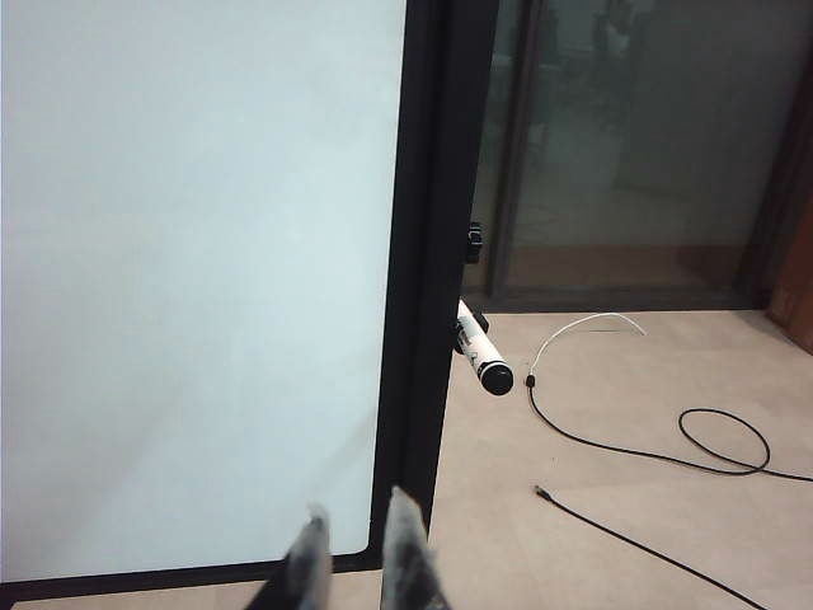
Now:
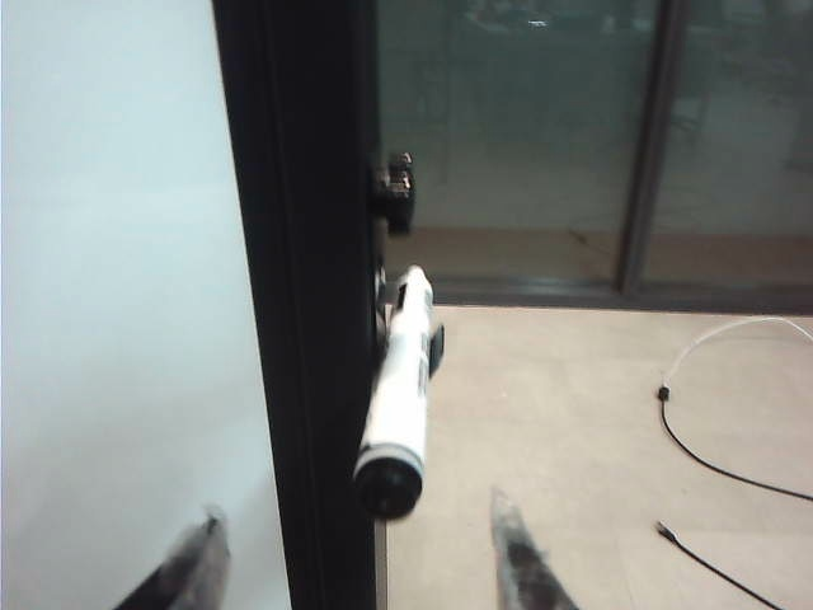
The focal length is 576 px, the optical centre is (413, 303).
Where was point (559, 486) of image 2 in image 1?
[454, 465]
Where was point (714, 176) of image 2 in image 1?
[560, 195]
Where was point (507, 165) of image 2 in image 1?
hidden
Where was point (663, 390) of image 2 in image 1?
[530, 378]
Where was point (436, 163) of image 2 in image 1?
hidden
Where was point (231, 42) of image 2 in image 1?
[403, 171]
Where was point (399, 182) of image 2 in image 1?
[473, 236]
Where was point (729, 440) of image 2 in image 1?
[584, 414]
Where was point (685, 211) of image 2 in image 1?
[538, 225]
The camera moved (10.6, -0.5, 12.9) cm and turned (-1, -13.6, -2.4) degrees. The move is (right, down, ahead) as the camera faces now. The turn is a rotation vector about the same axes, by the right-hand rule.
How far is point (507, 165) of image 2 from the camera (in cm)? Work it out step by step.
Same point in image 1: hidden, so can't triangulate
Depth: about 175.8 cm
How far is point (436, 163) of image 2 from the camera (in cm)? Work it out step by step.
Same point in image 1: hidden, so can't triangulate
Depth: about 175.4 cm
